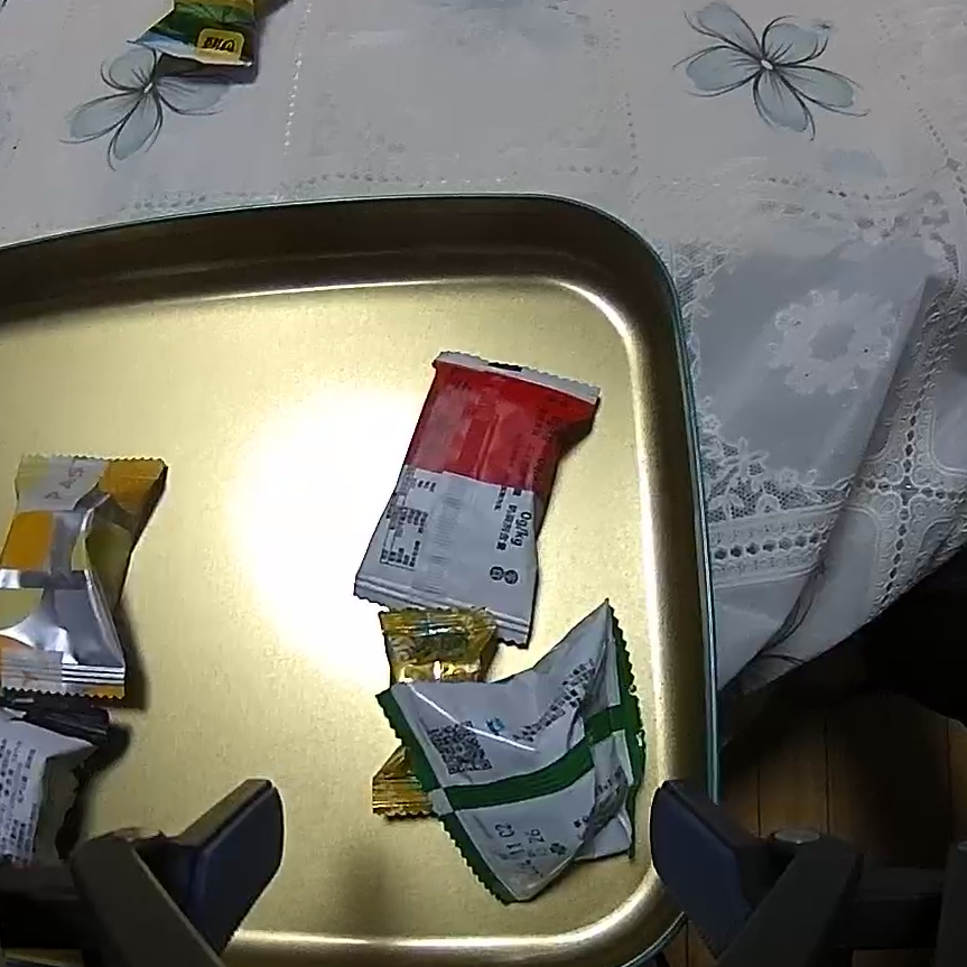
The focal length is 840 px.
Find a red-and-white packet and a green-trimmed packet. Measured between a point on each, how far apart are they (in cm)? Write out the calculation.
Red-and-white packet: pixel (472, 495), depth ≈ 21.9 cm
Green-trimmed packet: pixel (526, 753), depth ≈ 17.6 cm
Gap across the image ≈ 6.1 cm
Depth gap = 21.9 - 17.6 = 4.3 cm
Straight-line distance = √(gap across the image² + depth gap²) = √(6.1² + 4.3²) = 7.5 cm
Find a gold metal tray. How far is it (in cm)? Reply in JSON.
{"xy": [220, 270], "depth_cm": 24.0}
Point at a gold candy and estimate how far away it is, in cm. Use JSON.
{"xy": [433, 659], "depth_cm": 20.2}
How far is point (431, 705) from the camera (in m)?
0.18
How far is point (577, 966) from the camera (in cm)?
19.7
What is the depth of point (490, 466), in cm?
21.9
